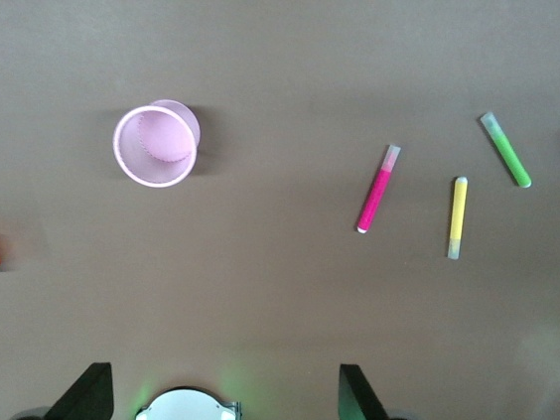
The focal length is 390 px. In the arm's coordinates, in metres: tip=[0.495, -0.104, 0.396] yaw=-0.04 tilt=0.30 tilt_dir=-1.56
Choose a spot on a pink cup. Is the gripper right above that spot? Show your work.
Pink cup: at (156, 145)
Spot straight below the gripper: (236, 178)
Error right in the picture ≈ -0.105 m
Error up in the picture ≈ 0.050 m
Picture right, in the arm's axes = (cos(yaw), sin(yaw)) = (cos(-0.04), sin(-0.04)) = (0.999, -0.040)
Picture up, in the arm's axes = (-sin(yaw), cos(yaw)) = (0.040, 0.999)
Move = error right * picture right + error up * picture up = -0.105 * (0.999, -0.040) + 0.050 * (0.040, 0.999) = (-0.103, 0.054) m
New position = tip + move = (0.495, -0.104) + (-0.103, 0.054) = (0.392, -0.050) m
Length of the move = sqrt((-0.103)^2 + 0.054^2) = 0.116 m
Lined up (within 0.02 m)? 0.116 >= 0.02, so no
